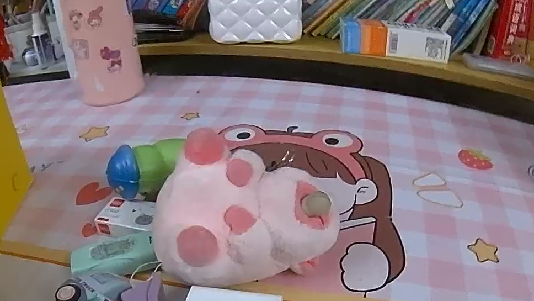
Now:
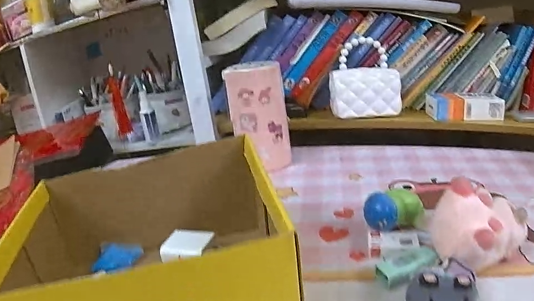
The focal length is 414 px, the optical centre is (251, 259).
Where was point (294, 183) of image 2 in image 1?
[116, 121]
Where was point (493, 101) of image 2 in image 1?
[433, 36]
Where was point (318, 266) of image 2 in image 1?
[38, 236]
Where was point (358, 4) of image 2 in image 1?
out of view
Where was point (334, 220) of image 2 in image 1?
hidden
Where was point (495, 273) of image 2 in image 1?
[263, 294]
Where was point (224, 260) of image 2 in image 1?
out of view
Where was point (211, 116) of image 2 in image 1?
hidden
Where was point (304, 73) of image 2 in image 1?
out of view
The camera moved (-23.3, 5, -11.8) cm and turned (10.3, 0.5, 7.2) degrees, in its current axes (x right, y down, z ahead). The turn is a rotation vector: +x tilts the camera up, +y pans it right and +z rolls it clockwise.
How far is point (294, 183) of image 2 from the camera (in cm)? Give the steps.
In image 1: (116, 121)
Lens distortion: too large to triangulate
Depth by eye ≈ 57.0 cm
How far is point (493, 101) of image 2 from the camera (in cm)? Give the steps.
In image 1: (433, 36)
Lens distortion: too large to triangulate
Depth by eye ≈ 60.1 cm
